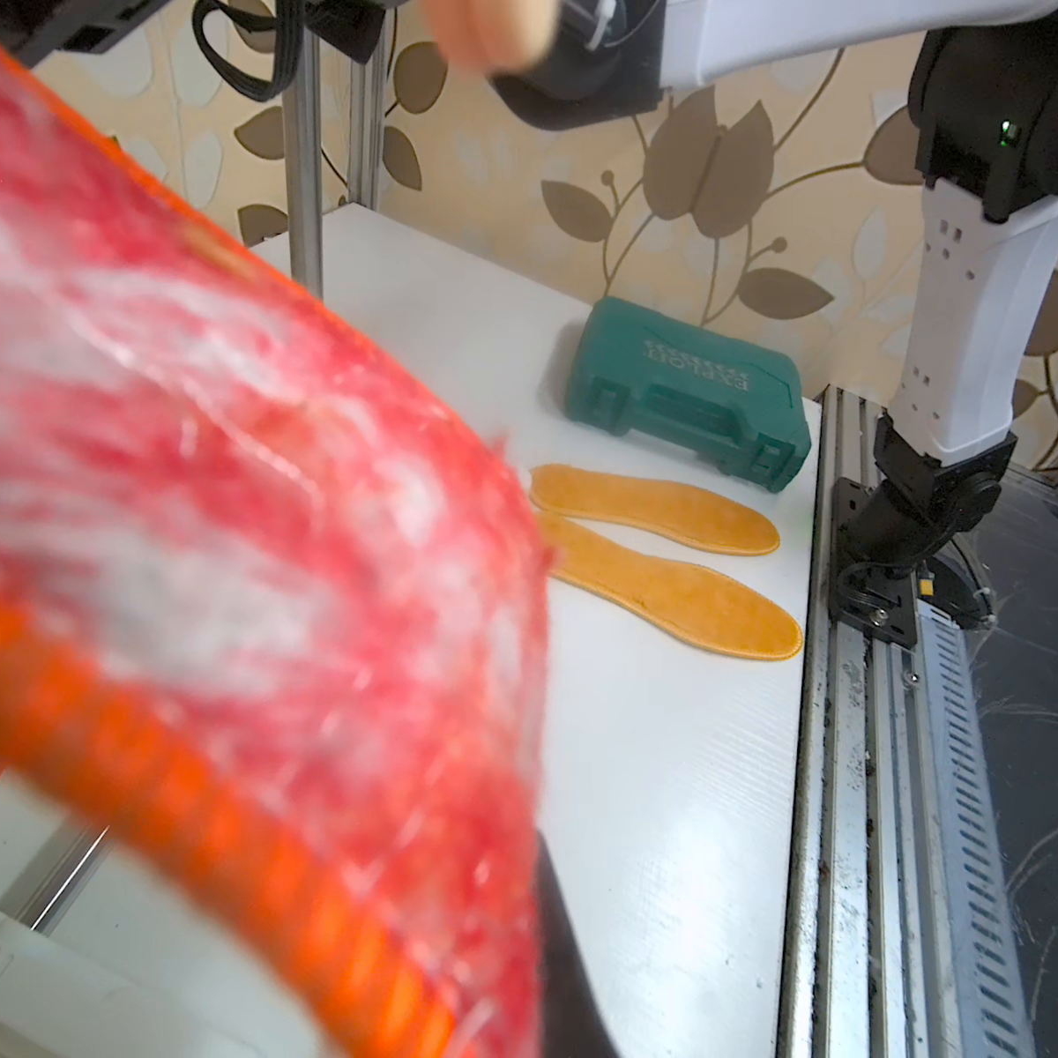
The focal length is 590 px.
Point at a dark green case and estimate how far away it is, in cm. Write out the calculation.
Pixel: (667, 380)
Opposite edges: (577, 351), (810, 434)
Apparent span = √((810 - 577)² + (434 - 351)²) = 247 px
Real span ≈ 24.1 cm
Distance = focal length × real span / apparent span = 590 × 24.1 / 247 = 57.6 cm
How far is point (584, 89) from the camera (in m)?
0.211
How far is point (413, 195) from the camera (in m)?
0.887
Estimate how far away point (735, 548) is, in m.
0.523
